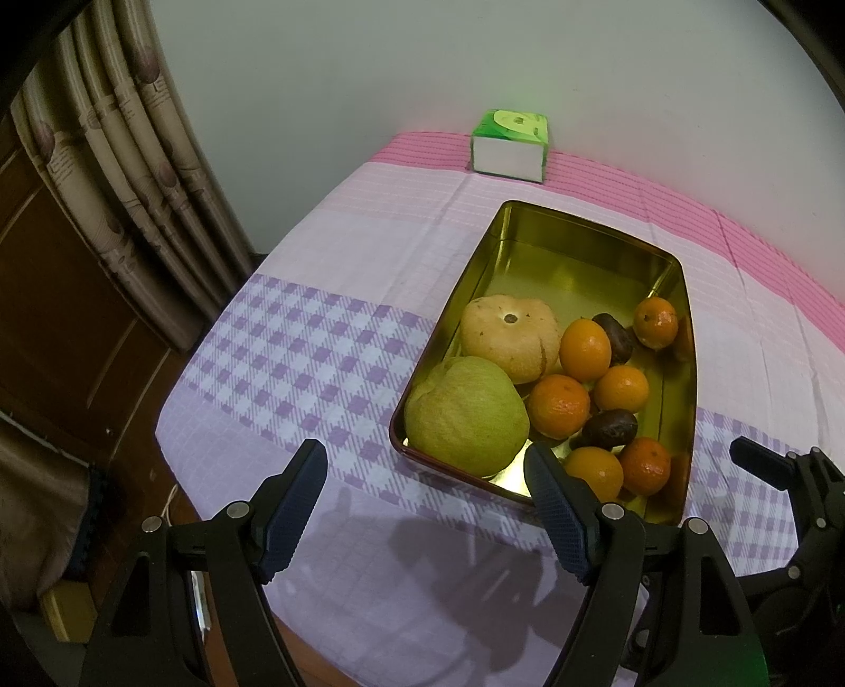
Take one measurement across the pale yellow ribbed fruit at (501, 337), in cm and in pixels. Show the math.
Actual span ≈ 6.3 cm
Opposite edges: (458, 331), (559, 347)
Apparent span = √((559 - 458)² + (347 - 331)²) = 102 px
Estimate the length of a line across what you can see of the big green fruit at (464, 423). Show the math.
Actual span ≈ 5.6 cm
Opposite edges: (444, 464), (494, 363)
Apparent span = √((494 - 444)² + (464 - 363)²) = 113 px
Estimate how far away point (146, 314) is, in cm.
69.3
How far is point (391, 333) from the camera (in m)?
0.250
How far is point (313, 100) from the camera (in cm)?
45.6
